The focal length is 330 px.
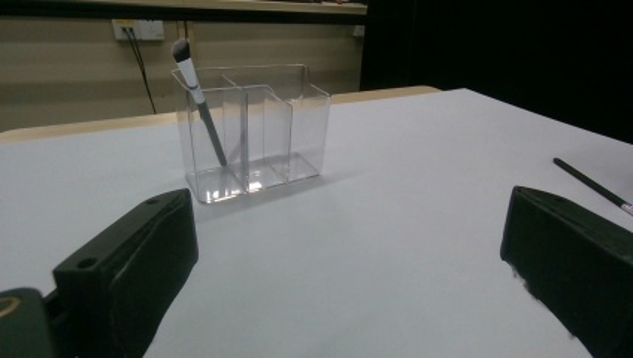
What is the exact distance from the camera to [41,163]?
313mm

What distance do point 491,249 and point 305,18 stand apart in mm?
1166

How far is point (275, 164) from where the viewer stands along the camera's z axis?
11.80 inches

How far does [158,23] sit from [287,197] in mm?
1287

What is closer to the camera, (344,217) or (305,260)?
(305,260)

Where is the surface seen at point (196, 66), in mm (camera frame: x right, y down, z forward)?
(-542, -505, 1446)

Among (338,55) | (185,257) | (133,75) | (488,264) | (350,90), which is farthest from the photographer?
(350,90)

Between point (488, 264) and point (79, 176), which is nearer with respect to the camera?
point (488, 264)

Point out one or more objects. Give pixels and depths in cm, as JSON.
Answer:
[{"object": "brush", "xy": [199, 91], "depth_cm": 22.9}]

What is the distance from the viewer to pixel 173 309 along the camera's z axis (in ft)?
0.636

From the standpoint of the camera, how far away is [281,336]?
0.186 meters

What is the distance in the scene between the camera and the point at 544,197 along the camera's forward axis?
7.7 cm

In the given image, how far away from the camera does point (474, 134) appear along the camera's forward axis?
47.9 centimetres

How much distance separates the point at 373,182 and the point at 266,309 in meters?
0.183

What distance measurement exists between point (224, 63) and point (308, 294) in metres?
1.499

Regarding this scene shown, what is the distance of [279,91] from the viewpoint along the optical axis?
32.4 cm

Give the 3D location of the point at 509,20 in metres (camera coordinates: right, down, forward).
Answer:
(0.655, -0.541, 1.093)

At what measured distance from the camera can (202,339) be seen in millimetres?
180
